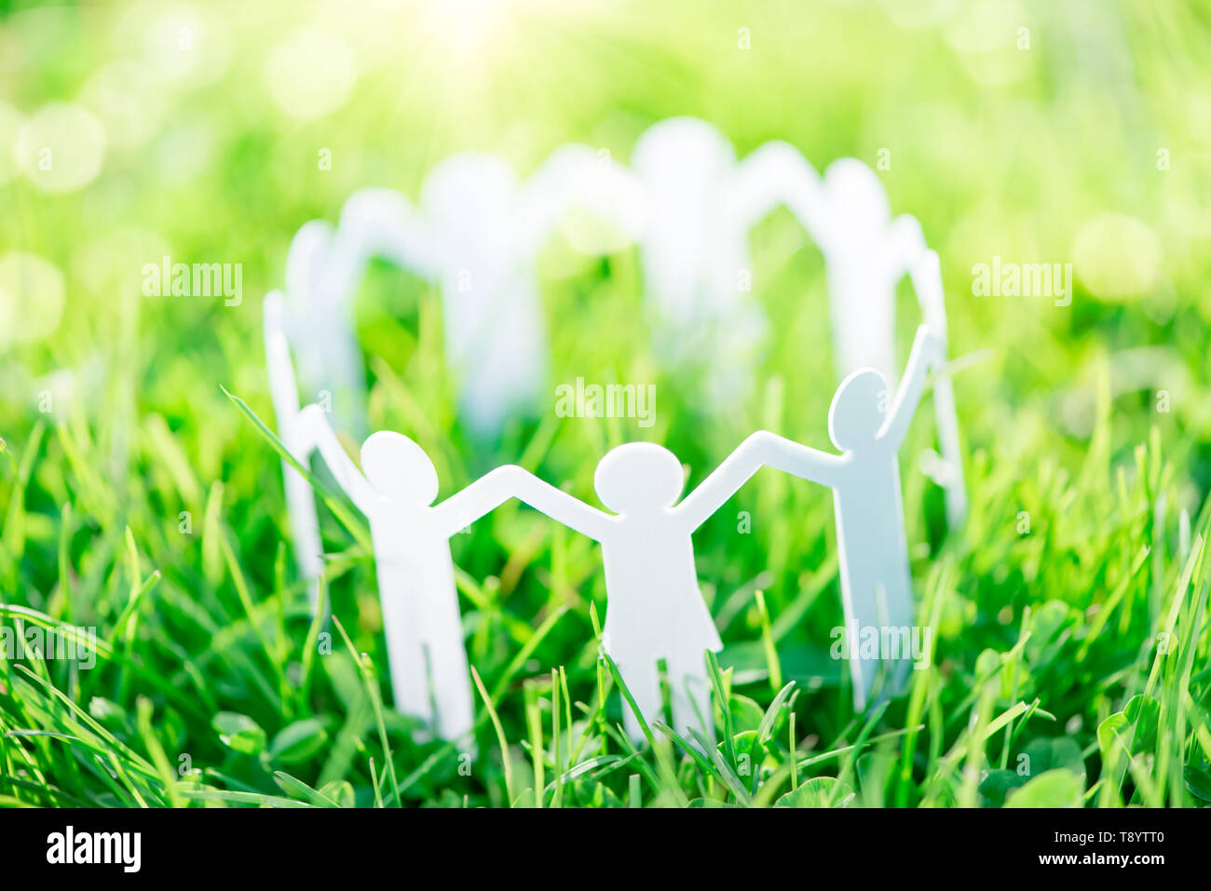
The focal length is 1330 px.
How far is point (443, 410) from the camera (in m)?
0.341
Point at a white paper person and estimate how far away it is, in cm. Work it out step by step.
Position in the image: (868, 504)
Endpoints: (864, 370), (868, 700)
Size in pixels = √((868 − 864)² + (700 − 370)²) = 330 px
Real size ≈ 6.4 cm
Depth = focal length × real size ÷ size in pixels = 1330 × 6.4 ÷ 330 = 25.8 cm
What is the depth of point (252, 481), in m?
0.330
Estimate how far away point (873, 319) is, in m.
0.322
